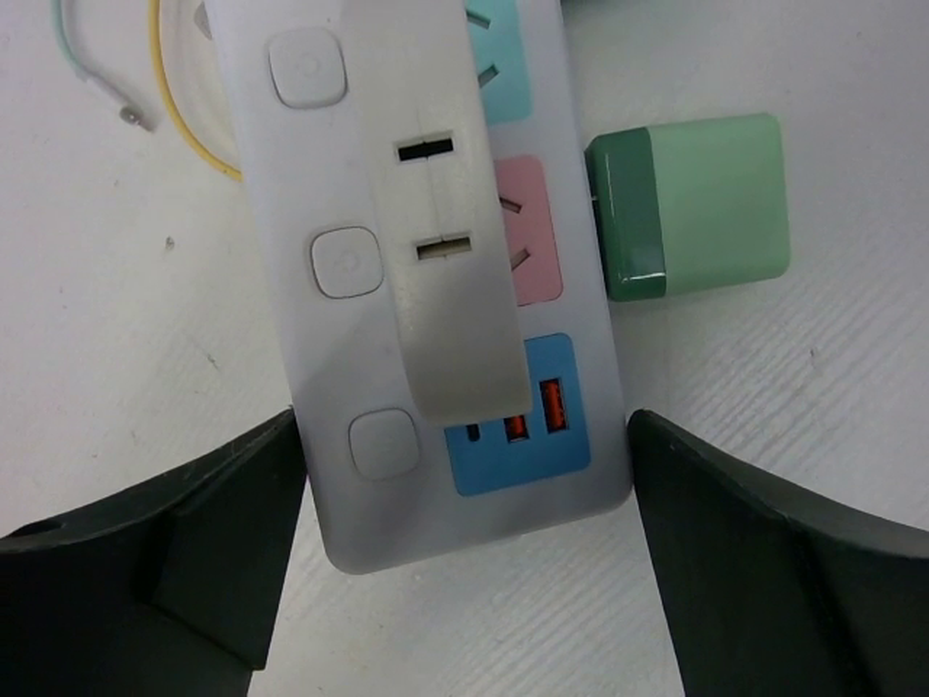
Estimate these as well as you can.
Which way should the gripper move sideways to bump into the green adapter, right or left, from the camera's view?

right

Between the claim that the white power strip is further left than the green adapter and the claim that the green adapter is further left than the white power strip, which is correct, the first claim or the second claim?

the first claim

